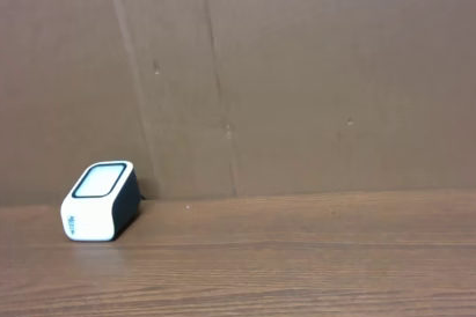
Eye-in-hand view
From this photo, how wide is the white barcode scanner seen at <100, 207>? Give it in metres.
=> Probably around 0.115 meters.
